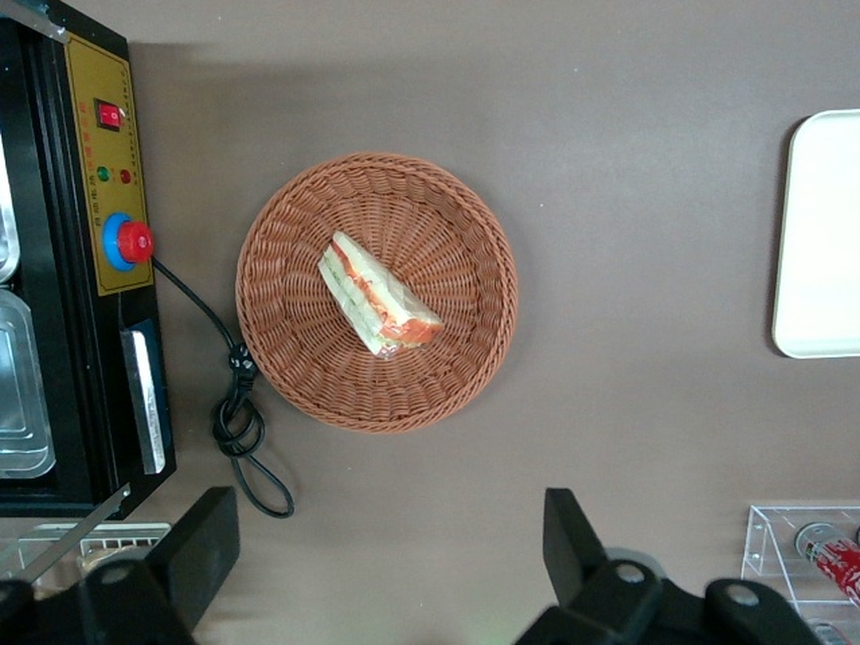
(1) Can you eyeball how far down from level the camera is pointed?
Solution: 79 degrees
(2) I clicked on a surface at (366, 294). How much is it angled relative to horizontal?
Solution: 44 degrees
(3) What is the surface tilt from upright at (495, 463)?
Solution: 90 degrees
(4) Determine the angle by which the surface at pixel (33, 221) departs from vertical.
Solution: 84 degrees
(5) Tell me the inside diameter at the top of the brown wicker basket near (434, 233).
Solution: 271 millimetres
